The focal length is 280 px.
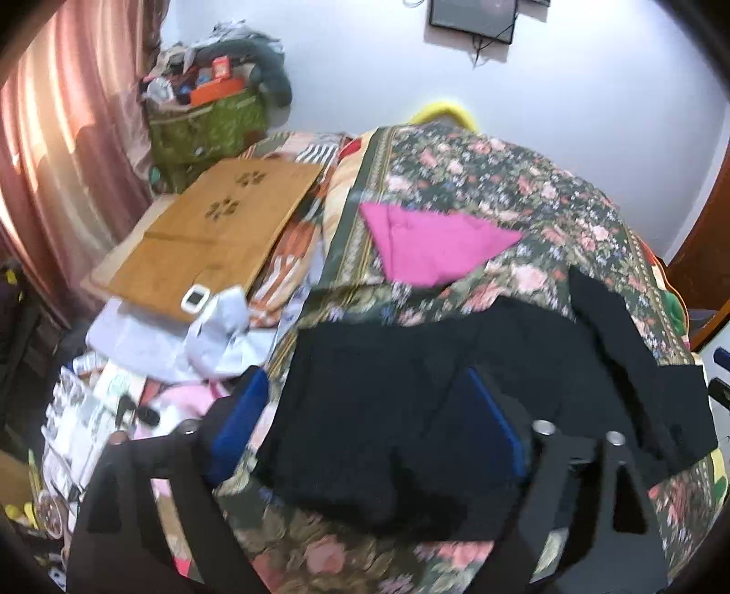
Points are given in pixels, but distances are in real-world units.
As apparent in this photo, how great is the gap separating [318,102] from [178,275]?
4.387ft

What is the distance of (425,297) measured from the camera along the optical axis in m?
0.391

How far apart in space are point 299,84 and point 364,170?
1.125m

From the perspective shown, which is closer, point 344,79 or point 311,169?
point 311,169

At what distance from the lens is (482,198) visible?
585 millimetres

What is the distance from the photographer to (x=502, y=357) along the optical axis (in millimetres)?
248

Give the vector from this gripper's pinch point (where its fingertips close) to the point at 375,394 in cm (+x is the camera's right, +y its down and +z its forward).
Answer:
(0.9, 5.7, 11.8)

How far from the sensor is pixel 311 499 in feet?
0.562

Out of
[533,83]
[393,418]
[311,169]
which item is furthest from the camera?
[533,83]

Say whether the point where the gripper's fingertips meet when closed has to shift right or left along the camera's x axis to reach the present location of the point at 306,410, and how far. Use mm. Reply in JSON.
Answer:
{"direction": "left", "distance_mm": 54}

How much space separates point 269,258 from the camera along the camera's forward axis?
0.497m

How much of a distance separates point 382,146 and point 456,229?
306mm

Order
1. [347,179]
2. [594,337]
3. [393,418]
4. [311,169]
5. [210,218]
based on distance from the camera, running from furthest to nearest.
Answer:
[311,169], [347,179], [210,218], [594,337], [393,418]

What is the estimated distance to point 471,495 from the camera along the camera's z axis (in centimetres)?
15.5

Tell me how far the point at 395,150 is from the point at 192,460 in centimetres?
69.9

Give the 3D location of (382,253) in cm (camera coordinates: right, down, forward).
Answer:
(2.5, -6.4, 43.2)

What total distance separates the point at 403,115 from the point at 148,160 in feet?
4.587

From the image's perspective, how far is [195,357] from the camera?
322 millimetres

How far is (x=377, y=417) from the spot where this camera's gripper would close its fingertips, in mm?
122

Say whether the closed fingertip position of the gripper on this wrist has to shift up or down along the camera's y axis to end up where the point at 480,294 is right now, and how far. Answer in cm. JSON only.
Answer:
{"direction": "up", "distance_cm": 3.5}

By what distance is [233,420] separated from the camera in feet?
0.247

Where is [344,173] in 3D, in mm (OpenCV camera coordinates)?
(-49, -278, 603)

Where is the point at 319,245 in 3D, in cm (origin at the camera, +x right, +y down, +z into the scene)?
(-8.8, -9.3, 52.1)

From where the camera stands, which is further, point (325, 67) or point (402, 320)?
point (325, 67)

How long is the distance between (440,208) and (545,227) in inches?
8.60

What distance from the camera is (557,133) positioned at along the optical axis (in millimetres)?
1085

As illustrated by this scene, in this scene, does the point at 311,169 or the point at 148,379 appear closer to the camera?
the point at 148,379
